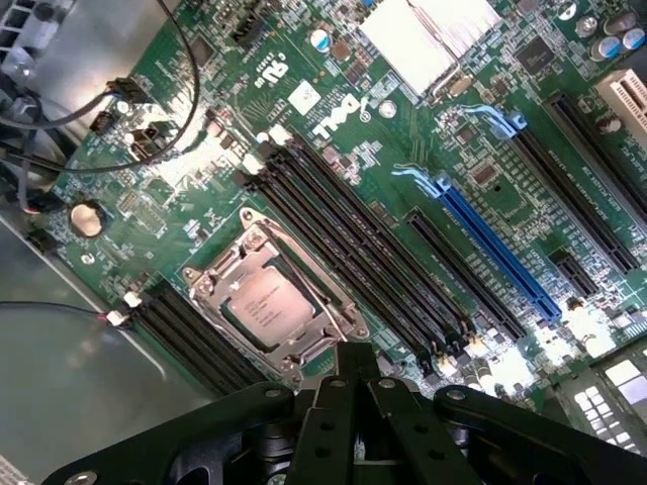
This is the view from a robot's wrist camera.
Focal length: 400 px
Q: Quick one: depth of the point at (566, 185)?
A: Roughly 18.2 centimetres from the viewpoint.
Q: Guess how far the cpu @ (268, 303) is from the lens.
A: Close to 23.5 centimetres.
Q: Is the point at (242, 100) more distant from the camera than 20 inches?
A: No
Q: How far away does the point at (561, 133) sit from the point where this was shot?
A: Roughly 18.6 centimetres from the viewpoint.
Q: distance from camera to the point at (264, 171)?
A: Maybe 20.1 centimetres.
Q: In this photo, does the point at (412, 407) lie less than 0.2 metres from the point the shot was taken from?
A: Yes
